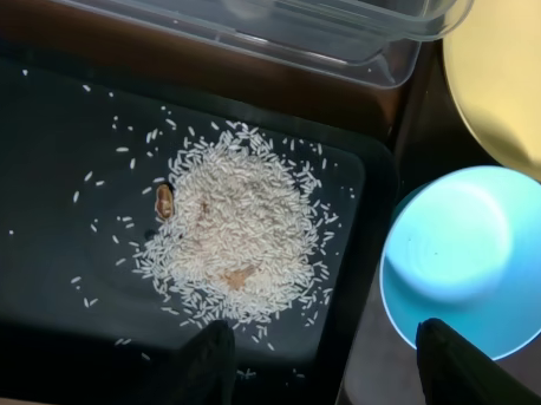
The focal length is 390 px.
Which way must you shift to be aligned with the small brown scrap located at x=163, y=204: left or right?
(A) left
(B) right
A
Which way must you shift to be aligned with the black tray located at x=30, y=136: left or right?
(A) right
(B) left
B
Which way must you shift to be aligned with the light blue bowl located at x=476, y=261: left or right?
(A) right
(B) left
A
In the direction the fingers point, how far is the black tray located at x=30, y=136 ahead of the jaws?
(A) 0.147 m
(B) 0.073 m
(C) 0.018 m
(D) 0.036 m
A
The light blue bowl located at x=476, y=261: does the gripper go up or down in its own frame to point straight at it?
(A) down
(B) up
A
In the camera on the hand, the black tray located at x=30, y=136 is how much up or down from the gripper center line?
0.010 m up.
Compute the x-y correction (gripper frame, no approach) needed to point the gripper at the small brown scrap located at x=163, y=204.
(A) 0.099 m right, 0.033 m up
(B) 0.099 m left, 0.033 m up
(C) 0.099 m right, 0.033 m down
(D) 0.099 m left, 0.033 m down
D
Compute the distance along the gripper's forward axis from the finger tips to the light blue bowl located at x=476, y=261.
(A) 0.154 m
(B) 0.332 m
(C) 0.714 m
A
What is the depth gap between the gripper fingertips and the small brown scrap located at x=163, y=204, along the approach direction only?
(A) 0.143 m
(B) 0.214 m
A
